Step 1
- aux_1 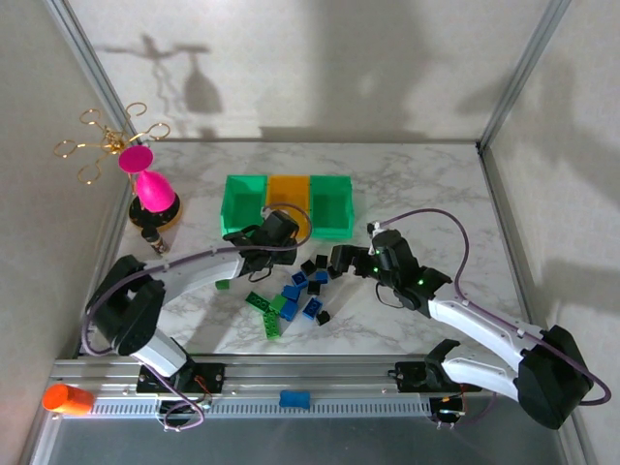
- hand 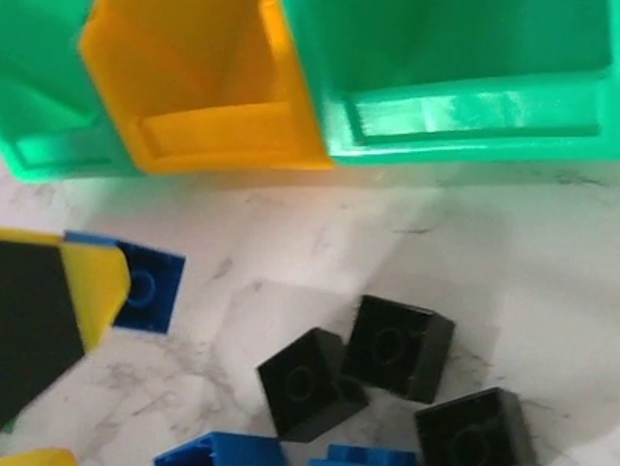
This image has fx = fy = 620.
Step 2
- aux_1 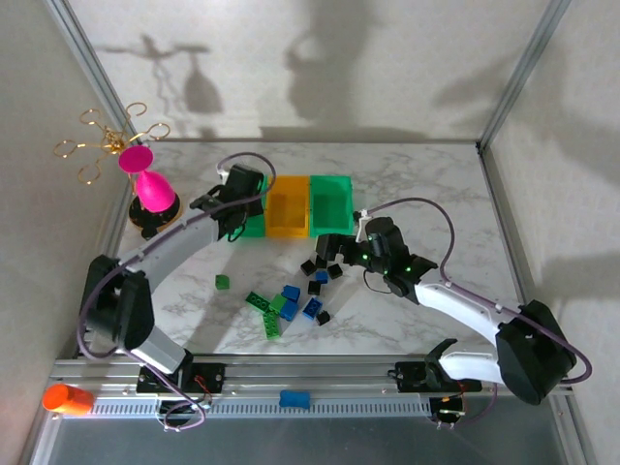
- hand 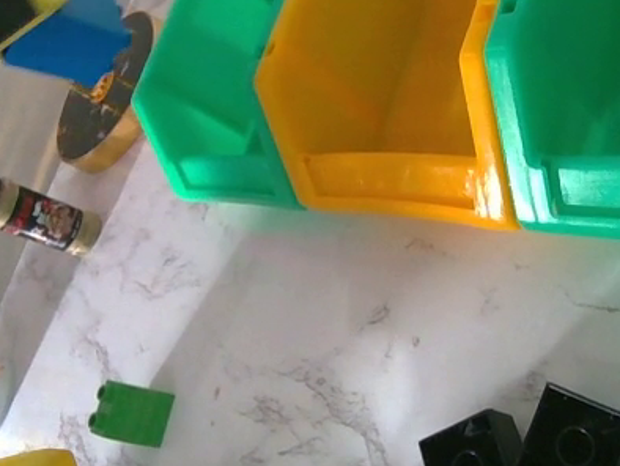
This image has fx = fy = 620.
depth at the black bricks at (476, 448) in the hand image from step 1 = 19 cm
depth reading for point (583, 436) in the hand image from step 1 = 19 cm
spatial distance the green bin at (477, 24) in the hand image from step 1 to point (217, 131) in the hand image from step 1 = 12 cm
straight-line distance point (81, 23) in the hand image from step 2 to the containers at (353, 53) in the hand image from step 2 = 12 cm
